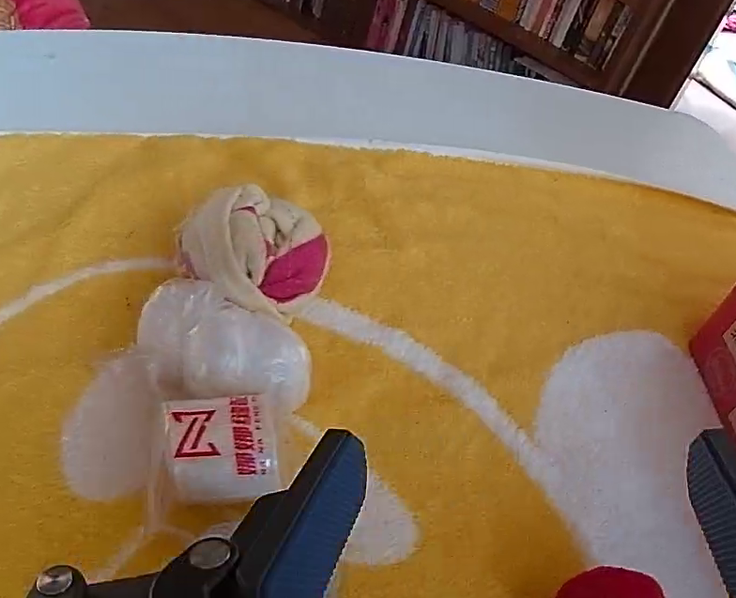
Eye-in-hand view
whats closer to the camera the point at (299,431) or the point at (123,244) point at (299,431)
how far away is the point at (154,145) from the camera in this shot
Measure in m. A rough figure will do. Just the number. 0.33
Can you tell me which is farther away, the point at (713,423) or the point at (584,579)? point at (713,423)
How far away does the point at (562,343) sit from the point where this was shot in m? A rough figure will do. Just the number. 0.28
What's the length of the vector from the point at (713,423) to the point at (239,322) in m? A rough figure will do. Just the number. 0.24
